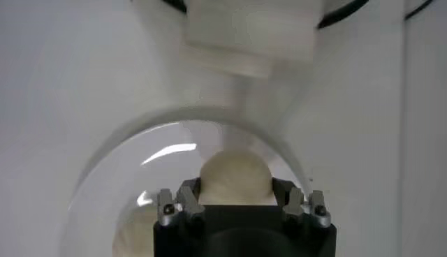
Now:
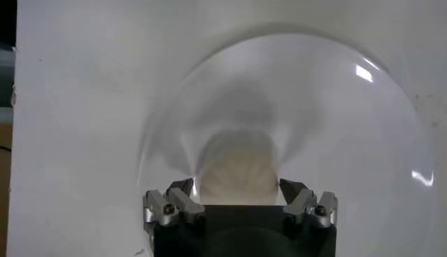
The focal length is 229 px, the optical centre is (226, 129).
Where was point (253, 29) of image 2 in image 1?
[173, 113]
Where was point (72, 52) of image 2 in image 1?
[32, 122]
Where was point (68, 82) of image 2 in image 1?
[25, 144]
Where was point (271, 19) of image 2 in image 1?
[187, 106]
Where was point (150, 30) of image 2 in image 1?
[94, 109]
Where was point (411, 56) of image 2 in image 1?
[295, 139]
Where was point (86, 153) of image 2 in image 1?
[31, 199]
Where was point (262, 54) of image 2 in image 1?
[174, 135]
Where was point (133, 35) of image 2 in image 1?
[81, 112]
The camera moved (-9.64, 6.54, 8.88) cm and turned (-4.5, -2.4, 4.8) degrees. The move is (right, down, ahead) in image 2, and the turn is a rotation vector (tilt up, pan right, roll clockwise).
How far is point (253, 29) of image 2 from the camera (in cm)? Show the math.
In image 1: (173, 113)
Lens distortion: small
Corrected for the turn = (173, 113) rotated by (4.5, 2.4, -4.8) degrees = (181, 99)
Disparity in x = 181 - 253 = -72 px
Pixels from centre = 181 - 226 = -45 px
Depth = (focal length × move right - pixels from centre × move ahead) / disparity = (229 × (-9.64) - (-45) × 8.88) / (-72) = (-2207.56 - (-399.6)) / (-72) = -1807.96 / (-72) = 25.1 cm
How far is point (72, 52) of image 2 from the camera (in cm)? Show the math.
In image 1: (32, 122)
Lens distortion: small
Corrected for the turn = (32, 122) rotated by (4.5, 2.4, -4.8) degrees = (47, 120)
Disparity in y = 120 - 52 = 68 px
Pixels from centre = 120 - 129 = -9 px
Depth = (focal length × move down - pixels from centre × move ahead) / disparity = (229 × 6.54 - (-9) × 8.88) / 68 = (1497.66 - (-79.92)) / 68 = 1577.58 / 68 = 23.2 cm
